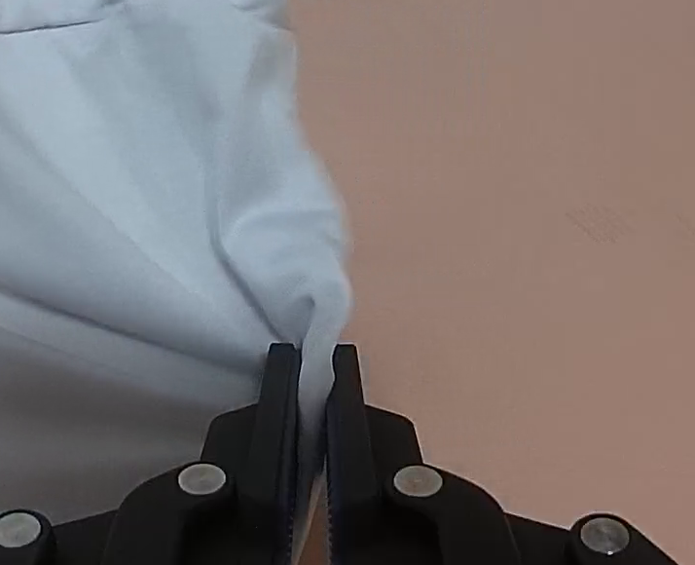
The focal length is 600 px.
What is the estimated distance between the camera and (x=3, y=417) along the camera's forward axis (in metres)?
0.111

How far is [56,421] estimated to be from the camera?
0.379 ft

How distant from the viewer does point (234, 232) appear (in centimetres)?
12.7

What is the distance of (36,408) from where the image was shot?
11.4 cm

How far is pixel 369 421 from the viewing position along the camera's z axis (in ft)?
0.317

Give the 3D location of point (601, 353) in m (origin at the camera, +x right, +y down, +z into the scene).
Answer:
(0.084, 0.025, 0.187)

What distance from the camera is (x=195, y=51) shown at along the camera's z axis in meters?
0.128

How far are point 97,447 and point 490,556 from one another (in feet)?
0.287

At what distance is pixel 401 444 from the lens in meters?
0.092

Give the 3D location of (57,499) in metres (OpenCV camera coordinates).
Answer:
(-0.061, 0.049, 0.114)

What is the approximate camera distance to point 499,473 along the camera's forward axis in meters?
0.159

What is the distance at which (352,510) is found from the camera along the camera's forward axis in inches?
3.02

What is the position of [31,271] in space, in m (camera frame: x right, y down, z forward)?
(-0.067, -0.001, 0.116)

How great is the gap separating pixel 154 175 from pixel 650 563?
0.117 meters

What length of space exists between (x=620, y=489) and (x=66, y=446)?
171mm
